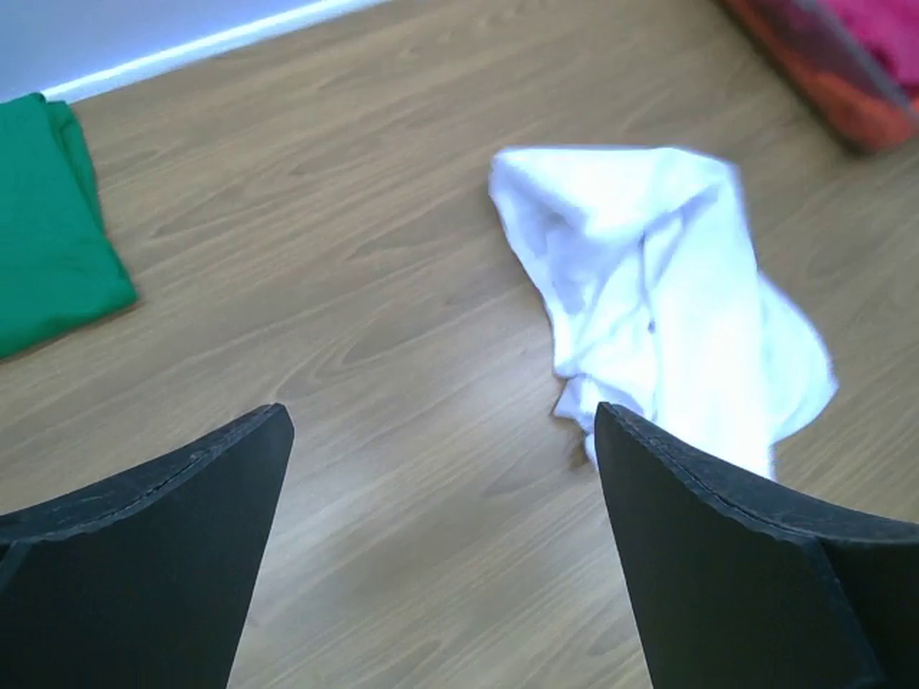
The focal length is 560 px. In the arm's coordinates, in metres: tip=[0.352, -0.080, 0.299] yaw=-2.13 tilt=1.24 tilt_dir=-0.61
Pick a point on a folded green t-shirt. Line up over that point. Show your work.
Folded green t-shirt: pixel (49, 230)
Where the gripper would land: (411, 503)
Error right in the image ≈ -0.274 m
Error up in the image ≈ 0.193 m
Image right, in the arm's axes = (cos(yaw), sin(yaw)) = (cos(-2.13), sin(-2.13)) = (-0.531, -0.848)
Image up, in the arm's axes = (-sin(yaw), cos(yaw)) = (0.848, -0.531)
Move = error right × image right + error up × image up = -0.274 × (-0.531, -0.848) + 0.193 × (0.848, -0.531) = (0.309, 0.130) m
Goal = tip + move = (0.352, -0.080) + (0.309, 0.130) = (0.661, 0.050) m
Length of the move = √(0.309² + 0.130²) = 0.335 m
Lined up to begin with (within 0.02 m)? 0.335 ≥ 0.02, so no
